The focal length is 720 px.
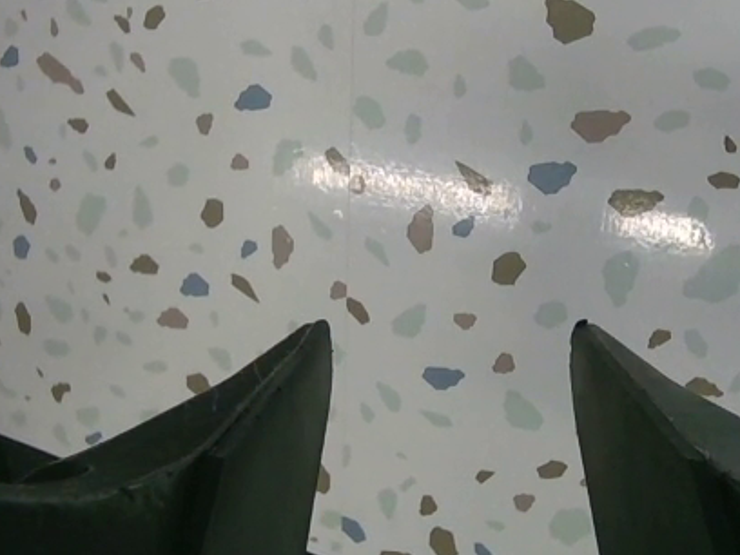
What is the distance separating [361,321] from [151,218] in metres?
0.122

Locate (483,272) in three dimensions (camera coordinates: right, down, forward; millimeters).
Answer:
(46, -2, 288)

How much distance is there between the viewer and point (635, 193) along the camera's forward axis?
24.9 centimetres

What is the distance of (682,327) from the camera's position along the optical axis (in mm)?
255

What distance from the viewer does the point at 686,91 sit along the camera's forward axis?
0.753 feet

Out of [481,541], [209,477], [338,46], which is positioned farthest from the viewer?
[481,541]

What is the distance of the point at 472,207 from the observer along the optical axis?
281 millimetres

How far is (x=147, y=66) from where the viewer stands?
336 millimetres

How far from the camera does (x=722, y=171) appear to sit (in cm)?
23.2

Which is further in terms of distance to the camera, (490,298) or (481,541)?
(481,541)

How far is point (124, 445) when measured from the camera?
87 mm

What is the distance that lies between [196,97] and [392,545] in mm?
233

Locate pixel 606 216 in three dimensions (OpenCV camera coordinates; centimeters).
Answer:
(8.8, -2.2, 25.6)

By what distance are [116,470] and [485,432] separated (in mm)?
253

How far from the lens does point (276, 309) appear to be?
13.62 inches

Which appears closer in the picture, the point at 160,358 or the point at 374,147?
the point at 374,147

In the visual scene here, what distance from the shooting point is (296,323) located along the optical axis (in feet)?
1.124

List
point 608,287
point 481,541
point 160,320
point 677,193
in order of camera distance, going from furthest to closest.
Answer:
point 160,320
point 481,541
point 608,287
point 677,193

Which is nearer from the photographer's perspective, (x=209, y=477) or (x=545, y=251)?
(x=209, y=477)

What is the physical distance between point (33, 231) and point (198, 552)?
0.376 metres

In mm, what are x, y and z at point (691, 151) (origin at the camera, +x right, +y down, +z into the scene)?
(111, -44, 235)

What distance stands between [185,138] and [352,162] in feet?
0.288

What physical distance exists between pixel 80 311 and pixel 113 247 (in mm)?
52
